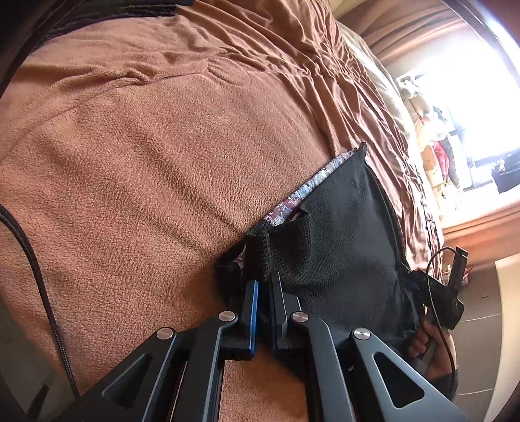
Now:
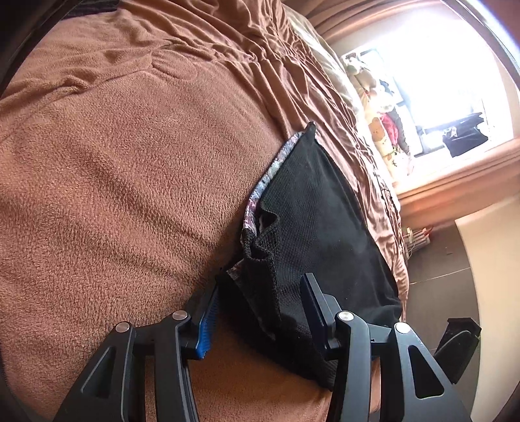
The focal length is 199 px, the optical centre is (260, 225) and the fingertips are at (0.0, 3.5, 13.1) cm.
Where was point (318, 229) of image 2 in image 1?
[354, 242]
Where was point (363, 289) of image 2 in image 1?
[388, 313]
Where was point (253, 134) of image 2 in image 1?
[299, 143]
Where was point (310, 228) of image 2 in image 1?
[347, 238]
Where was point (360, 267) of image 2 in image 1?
[390, 290]
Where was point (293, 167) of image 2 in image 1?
[339, 180]
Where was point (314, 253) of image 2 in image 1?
[348, 263]
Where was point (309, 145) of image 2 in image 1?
[359, 164]
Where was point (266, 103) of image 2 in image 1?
[315, 116]
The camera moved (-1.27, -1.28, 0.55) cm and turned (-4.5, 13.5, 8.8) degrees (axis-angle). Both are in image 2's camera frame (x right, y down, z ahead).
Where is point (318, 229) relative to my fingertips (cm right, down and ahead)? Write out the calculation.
Same point in image 1: (354, 242)
Lens distortion: too large to triangulate
Depth ~ 21.0 cm
Right of the camera = (x - centre x) * depth / focal length = (318 - 260) * 21.0 / 199 = 6.1 cm
Down from the camera = (y - centre y) * depth / focal length = (229 - 225) * 21.0 / 199 = 0.4 cm
From the fingertips = (right, down, depth) - fingertips = (6.1, 0.4, 21.0) - (0.0, 3.5, 13.1) = (6.1, -3.1, 7.9) cm
Is that point where the fingertips would close? no
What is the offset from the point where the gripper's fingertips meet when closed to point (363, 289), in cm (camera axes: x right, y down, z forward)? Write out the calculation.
Same point in image 1: (388, 313)
Lens distortion: too large to triangulate
Depth ~ 25.6 cm
Right of the camera ~ 15.2 cm
Down from the camera ~ 9.6 cm
From the fingertips = (right, down, depth) - fingertips = (15.2, 9.6, 25.6) - (0.0, 3.5, 13.1) = (15.2, 6.1, 12.5) cm
Is that point where the fingertips would close? no
